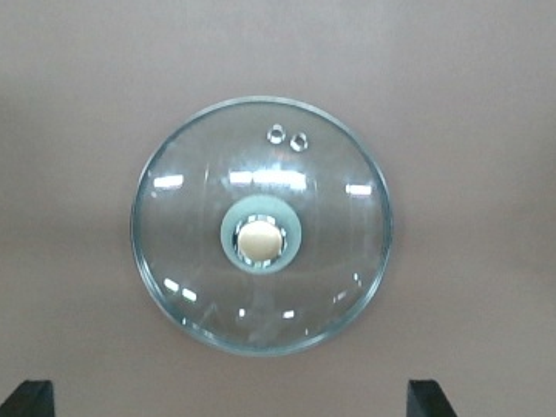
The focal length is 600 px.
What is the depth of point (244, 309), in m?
0.563
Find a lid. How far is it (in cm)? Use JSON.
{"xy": [263, 215], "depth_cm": 51.4}
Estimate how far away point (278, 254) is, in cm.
50.3
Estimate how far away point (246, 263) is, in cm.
50.6
